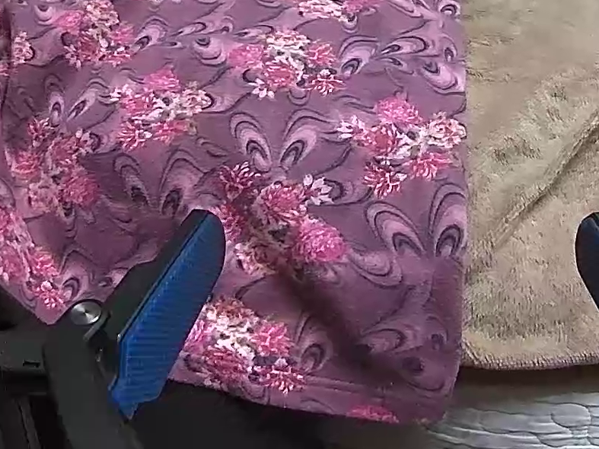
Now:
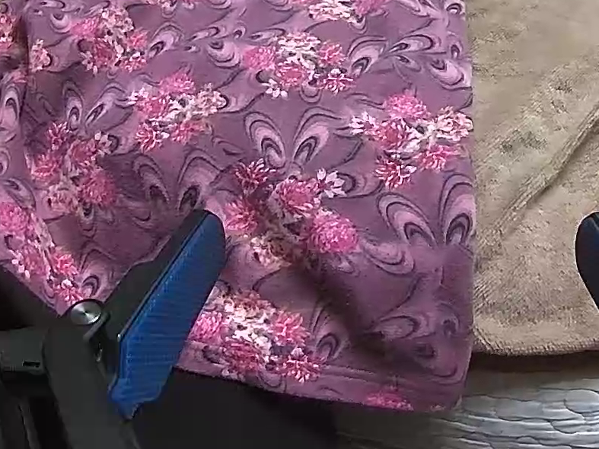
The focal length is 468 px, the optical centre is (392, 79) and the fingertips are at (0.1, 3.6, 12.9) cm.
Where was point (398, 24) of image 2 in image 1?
[391, 25]
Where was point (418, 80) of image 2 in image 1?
[411, 83]
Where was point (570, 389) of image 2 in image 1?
[558, 403]
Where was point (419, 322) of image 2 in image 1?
[406, 335]
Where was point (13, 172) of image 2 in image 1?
out of view
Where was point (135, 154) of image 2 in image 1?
[117, 153]
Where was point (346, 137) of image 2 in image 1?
[335, 142]
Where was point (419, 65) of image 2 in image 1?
[412, 67]
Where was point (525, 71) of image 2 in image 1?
[520, 76]
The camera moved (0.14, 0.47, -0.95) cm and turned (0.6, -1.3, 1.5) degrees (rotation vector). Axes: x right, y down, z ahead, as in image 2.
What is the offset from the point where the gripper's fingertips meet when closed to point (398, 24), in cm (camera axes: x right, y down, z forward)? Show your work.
In image 1: (391, 25)
Lens distortion: small
Without the rotation = (391, 25) rotated by (-0.6, 1.3, -1.5) degrees = (400, 30)
Shift in y = 30 - 24 = 6 px, too small to triangulate
Depth ≈ 31.0 cm
Right of the camera = (x - centre x) · depth / focal length = (398 - 392) · 31.0 / 468 = 0.4 cm
Down from the camera = (y - centre y) · depth / focal length = (24 - 79) · 31.0 / 468 = -3.6 cm
From the fingertips = (right, down, depth) - fingertips = (0.4, -3.6, 31.0) - (0.1, 3.6, 12.9) = (0.3, -7.2, 18.1) cm
Between the fingers? no
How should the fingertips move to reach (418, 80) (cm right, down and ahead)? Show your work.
In image 1: (411, 83)
Lens distortion: small
Without the rotation = (411, 83) rotated by (-0.6, 1.3, -1.5) degrees = (422, 87)
Shift in y = 87 - 80 = 7 px, too small to triangulate
Depth ≈ 28.4 cm
Right of the camera = (x - centre x) · depth / focal length = (418 - 392) · 28.4 / 468 = 1.6 cm
Down from the camera = (y - centre y) · depth / focal length = (80 - 79) · 28.4 / 468 = 0.1 cm
From the fingertips = (right, down, depth) - fingertips = (1.6, 0.1, 28.4) - (0.1, 3.6, 12.9) = (1.5, -3.5, 15.5) cm
Between the fingers? no
